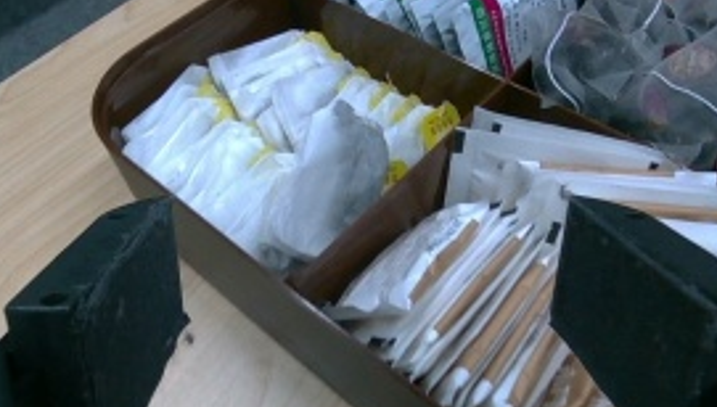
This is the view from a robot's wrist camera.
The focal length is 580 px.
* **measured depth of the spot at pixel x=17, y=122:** 12 in.
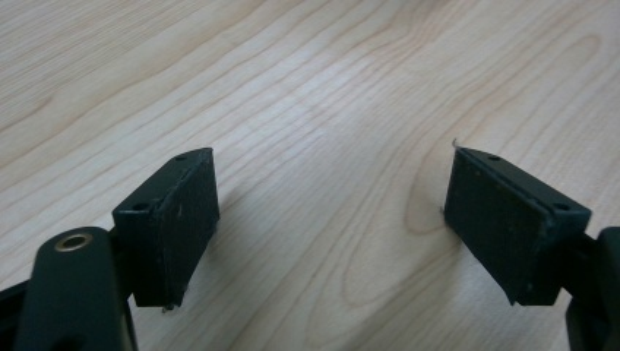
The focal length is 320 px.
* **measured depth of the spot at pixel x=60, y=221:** 4 in.
